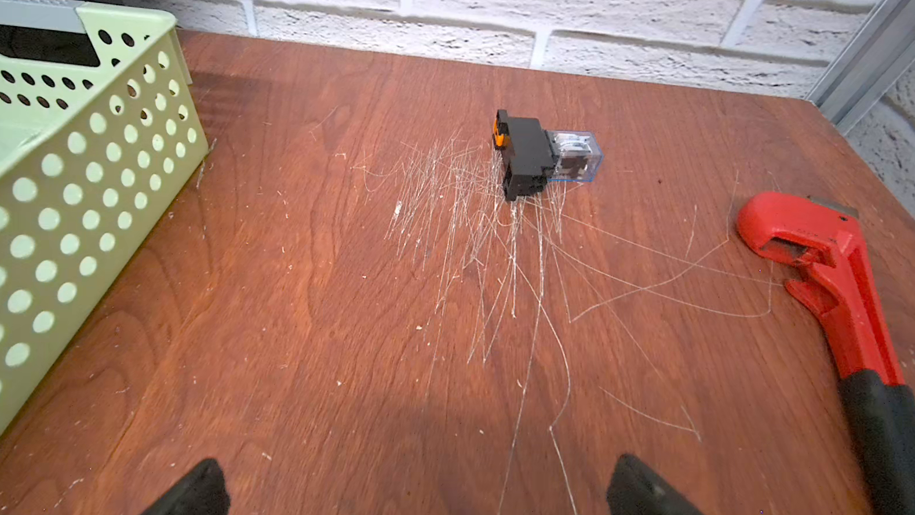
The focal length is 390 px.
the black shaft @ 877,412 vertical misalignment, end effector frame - Down by 4.2 centimeters.
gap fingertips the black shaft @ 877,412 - 20.7 centimeters.
